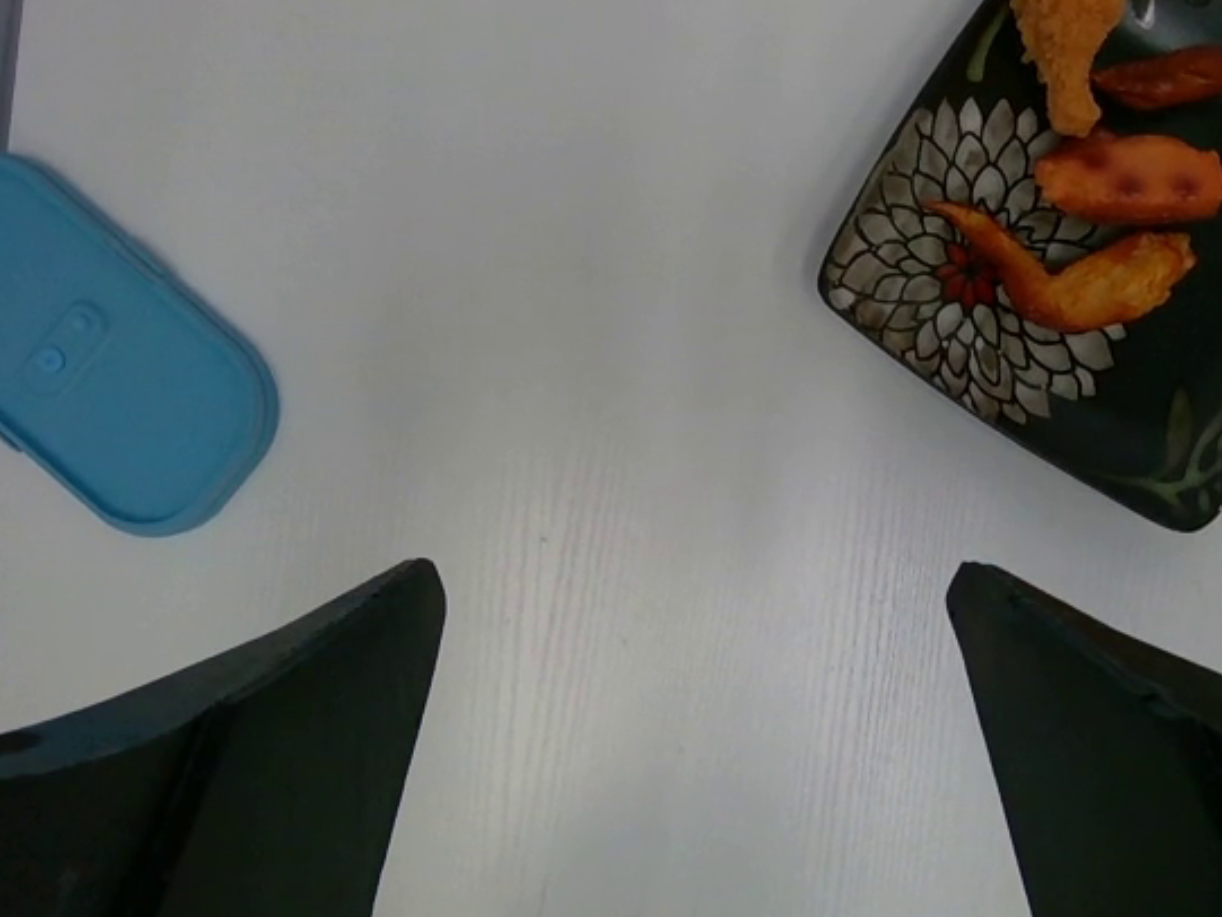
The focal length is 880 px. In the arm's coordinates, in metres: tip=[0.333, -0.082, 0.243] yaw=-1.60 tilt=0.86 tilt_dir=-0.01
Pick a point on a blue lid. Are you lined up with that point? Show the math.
Blue lid: pixel (141, 400)
Going straight down, the gripper lands at: (720, 516)
Error right in the picture ≈ -0.253 m
Error up in the picture ≈ 0.047 m
Picture right, in the arm's axes = (cos(yaw), sin(yaw)) = (cos(-1.60), sin(-1.60)) = (-0.029, -1.000)
Picture up, in the arm's axes = (-sin(yaw), cos(yaw)) = (1.000, -0.029)
Move = error right × picture right + error up × picture up = -0.253 × (-0.029, -1.000) + 0.047 × (1.000, -0.029) = (0.054, 0.252) m
Target = tip + move = (0.333, -0.082) + (0.054, 0.252) = (0.387, 0.170) m
Length of the move = √(0.054² + 0.252²) = 0.258 m
Lined up (within 0.02 m)? 0.258 ≥ 0.02, so no
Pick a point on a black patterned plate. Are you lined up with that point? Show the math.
Black patterned plate: pixel (1159, 409)
Going straight down, the gripper lands at: (720, 516)
Error right in the picture ≈ 0.183 m
Error up in the picture ≈ 0.048 m
Picture right, in the arm's axes = (cos(yaw), sin(yaw)) = (cos(-1.60), sin(-1.60)) = (-0.029, -1.000)
Picture up, in the arm's axes = (-sin(yaw), cos(yaw)) = (1.000, -0.029)
Move = error right × picture right + error up × picture up = 0.183 × (-0.029, -1.000) + 0.048 × (1.000, -0.029) = (0.043, -0.184) m
Target = tip + move = (0.333, -0.082) + (0.043, -0.184) = (0.376, -0.266) m
Length of the move = √(0.043² + (-0.184)²) = 0.189 m
Lined up (within 0.02 m)? 0.189 ≥ 0.02, so no
